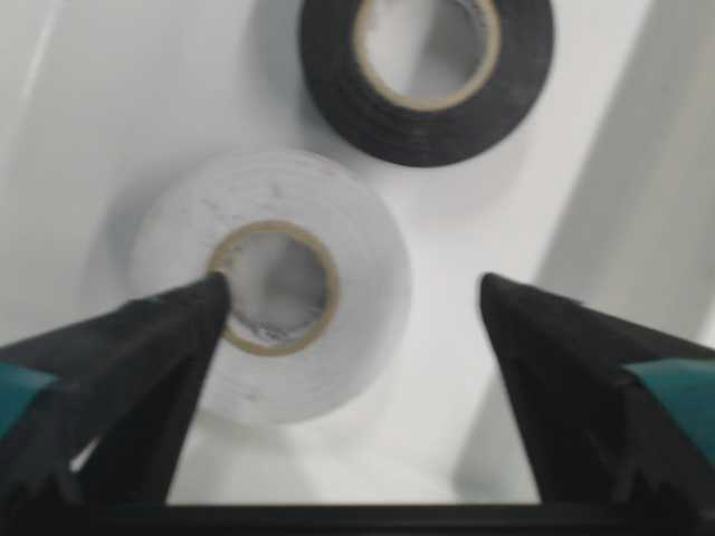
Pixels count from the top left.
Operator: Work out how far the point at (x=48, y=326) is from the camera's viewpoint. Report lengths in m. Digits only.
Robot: 0.215
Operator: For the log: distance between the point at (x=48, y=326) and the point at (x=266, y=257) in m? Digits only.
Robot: 0.070
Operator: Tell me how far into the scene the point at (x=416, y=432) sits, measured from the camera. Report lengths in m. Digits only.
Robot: 0.220
